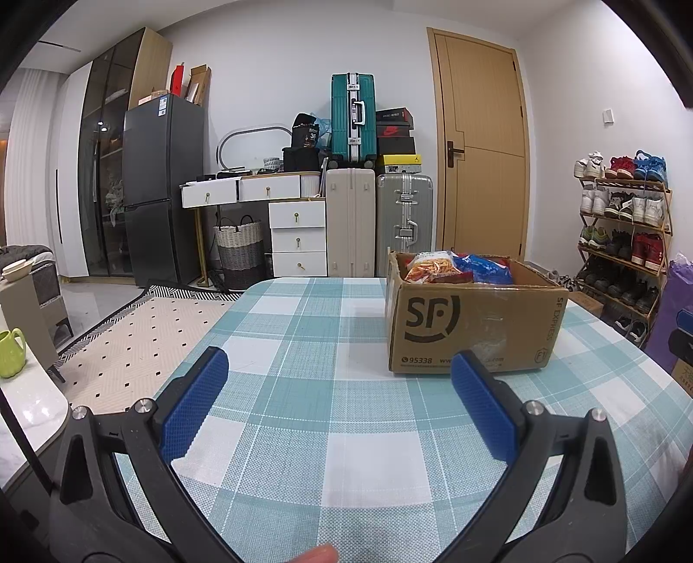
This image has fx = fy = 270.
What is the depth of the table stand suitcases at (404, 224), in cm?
168.2
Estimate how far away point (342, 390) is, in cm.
25.6
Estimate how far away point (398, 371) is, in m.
0.27
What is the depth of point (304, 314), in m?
0.43
